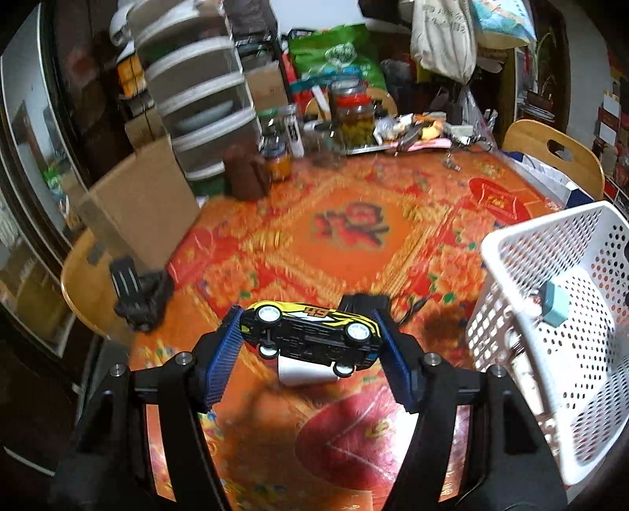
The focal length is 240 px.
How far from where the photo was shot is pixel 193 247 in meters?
0.446

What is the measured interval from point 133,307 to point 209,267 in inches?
6.04

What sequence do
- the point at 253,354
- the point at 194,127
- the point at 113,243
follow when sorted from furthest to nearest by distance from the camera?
1. the point at 194,127
2. the point at 113,243
3. the point at 253,354

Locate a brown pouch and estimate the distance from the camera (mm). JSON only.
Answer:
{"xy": [246, 177], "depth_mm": 483}

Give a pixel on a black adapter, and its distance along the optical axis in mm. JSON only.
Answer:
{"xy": [363, 302], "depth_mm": 247}

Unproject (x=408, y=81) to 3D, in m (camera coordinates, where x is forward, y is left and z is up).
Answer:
(0.908, -0.502, 0.814)

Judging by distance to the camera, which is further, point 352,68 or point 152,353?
point 352,68

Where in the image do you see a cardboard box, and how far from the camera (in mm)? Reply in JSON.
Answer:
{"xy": [145, 204], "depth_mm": 368}

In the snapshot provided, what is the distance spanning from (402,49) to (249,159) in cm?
108.2

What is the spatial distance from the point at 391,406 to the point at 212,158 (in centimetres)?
60.1

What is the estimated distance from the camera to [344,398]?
0.212 meters

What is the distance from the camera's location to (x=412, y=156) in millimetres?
536

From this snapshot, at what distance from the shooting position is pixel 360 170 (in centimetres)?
52.8

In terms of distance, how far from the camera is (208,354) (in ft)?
0.244

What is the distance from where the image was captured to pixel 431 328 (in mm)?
241

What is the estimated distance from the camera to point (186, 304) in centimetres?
34.0

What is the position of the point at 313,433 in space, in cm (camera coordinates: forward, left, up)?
(18.9, -0.7, -18.7)

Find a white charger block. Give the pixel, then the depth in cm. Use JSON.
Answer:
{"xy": [304, 372], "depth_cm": 20.4}

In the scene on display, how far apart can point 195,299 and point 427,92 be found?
3.912 ft

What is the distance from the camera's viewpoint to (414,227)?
0.364 m

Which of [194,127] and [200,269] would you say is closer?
[200,269]

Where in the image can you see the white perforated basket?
(550, 283)
